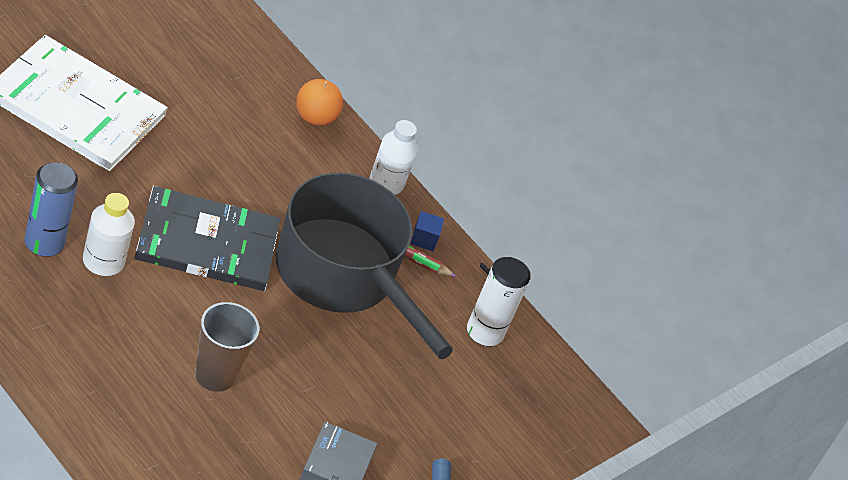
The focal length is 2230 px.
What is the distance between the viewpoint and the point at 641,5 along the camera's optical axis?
16.232ft

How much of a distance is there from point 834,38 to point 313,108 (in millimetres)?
2183

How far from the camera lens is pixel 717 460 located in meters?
2.45

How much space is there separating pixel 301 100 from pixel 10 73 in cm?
40.9

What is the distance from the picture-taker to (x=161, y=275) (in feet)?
9.70

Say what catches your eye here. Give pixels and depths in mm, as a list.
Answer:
- bottle (109, 236): 2873 mm
- cube (427, 231): 3082 mm

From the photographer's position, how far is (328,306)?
298.3 centimetres

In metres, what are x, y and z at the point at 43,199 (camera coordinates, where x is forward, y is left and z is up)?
(2.843, 0.485, 0.052)

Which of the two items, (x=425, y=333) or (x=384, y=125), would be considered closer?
(x=425, y=333)

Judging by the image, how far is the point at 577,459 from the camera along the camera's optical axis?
2932 millimetres

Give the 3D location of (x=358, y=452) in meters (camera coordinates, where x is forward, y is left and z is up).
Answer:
(2.814, 0.083, -0.268)

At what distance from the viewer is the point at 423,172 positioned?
4.44 meters

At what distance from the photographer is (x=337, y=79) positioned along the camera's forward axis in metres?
4.55

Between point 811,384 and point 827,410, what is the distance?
0.14m

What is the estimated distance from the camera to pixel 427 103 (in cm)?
457.0

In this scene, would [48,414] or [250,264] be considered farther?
[250,264]

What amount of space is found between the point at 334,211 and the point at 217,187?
0.17 metres

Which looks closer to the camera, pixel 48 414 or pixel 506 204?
pixel 48 414
